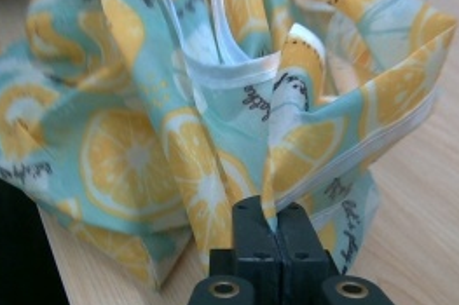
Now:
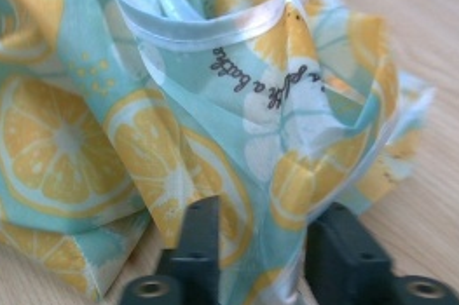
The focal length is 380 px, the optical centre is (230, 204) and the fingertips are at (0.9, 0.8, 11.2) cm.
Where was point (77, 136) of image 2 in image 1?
[144, 156]
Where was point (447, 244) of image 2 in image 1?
[441, 272]
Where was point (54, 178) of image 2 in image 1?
[122, 187]
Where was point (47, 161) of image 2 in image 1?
[119, 173]
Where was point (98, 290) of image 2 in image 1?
[157, 282]
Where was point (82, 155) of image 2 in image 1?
[146, 171]
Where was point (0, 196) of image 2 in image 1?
[79, 198]
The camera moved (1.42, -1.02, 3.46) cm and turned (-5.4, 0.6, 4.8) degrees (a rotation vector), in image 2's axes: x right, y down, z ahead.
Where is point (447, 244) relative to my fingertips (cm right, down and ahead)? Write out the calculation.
Match in image 1: (441, 272)
Lens distortion: small
Corrected for the turn = (441, 272) rotated by (5.4, -0.6, -4.8) degrees = (437, 218)
Disparity in y = 218 − 244 = -26 px
Pixels from centre = 218 − 204 = 14 px
Depth = (focal length × move down − pixels from centre × move ahead) / disparity = (380 × (-1.02) − 14 × 3.46) / (-26) = (-387.6 − 48.44) / (-26) = -436.04 / (-26) = 16.8 cm
Right of the camera = (x − centre x) × depth / focal length = (447 − 230) × 16.8 / 380 = 9.6 cm
Down from the camera = (y − centre y) × depth / focal length = (244 − 204) × 16.8 / 380 = 1.8 cm
Offset = (right, down, depth) − fingertips = (9.6, 1.8, 16.8) − (0.9, 0.8, 11.2) = (8.7, 1.0, 5.6) cm
Between the fingers? no
